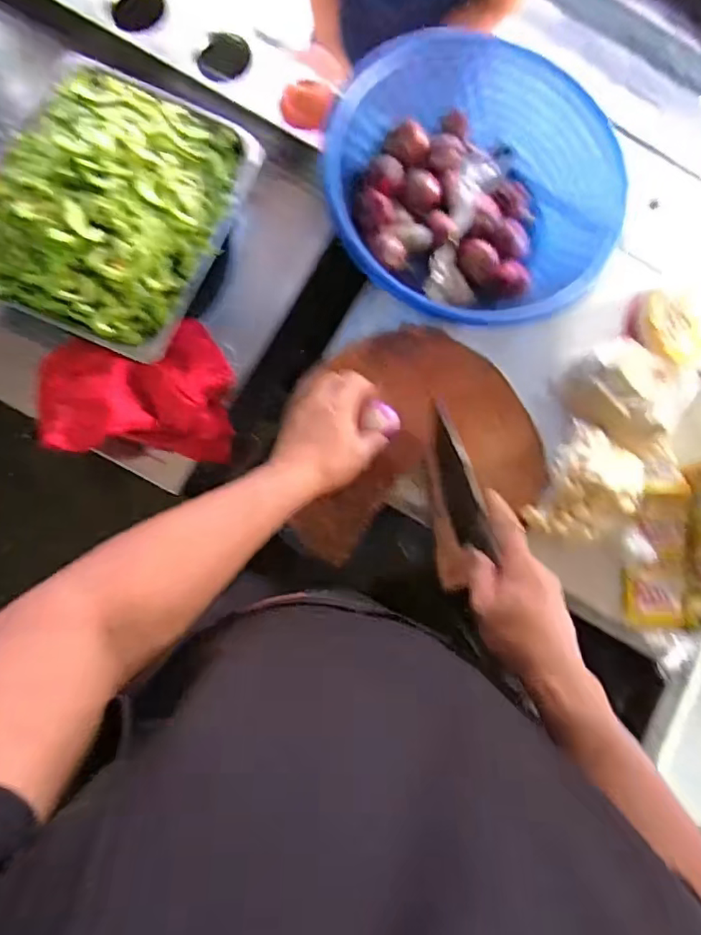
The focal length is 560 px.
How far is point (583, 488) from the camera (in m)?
0.642
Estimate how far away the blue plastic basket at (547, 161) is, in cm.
68.3
